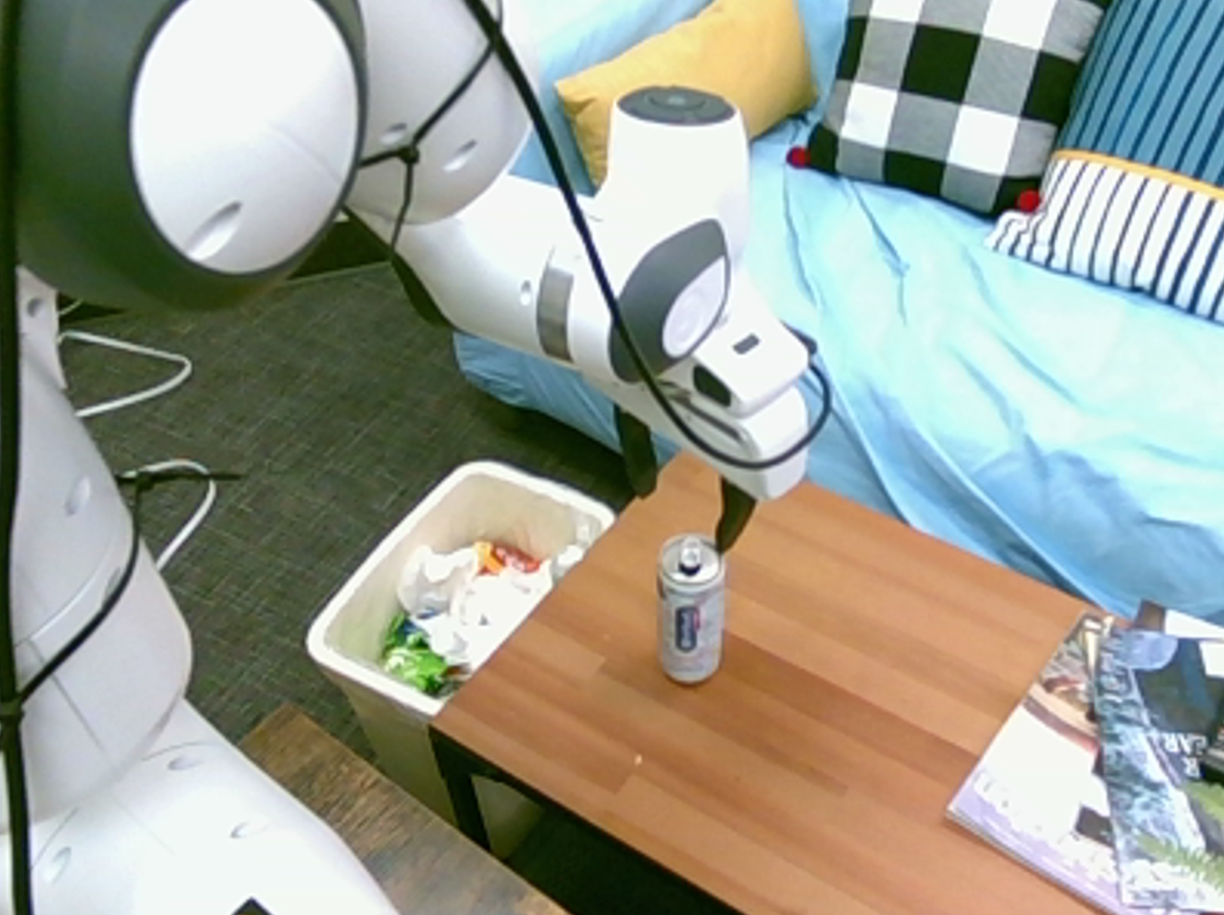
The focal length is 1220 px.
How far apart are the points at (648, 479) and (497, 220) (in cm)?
31.7
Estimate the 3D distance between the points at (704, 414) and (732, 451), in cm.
3.2
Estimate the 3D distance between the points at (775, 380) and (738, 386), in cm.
2.6
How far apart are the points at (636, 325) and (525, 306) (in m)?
0.07
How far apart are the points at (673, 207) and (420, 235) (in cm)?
13.9
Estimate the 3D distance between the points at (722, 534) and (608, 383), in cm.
14.0
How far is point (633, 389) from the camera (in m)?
0.88
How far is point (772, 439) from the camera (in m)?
0.79
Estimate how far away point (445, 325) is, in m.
0.73
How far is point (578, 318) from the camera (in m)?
0.67
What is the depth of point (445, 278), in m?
0.69
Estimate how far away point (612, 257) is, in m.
0.66
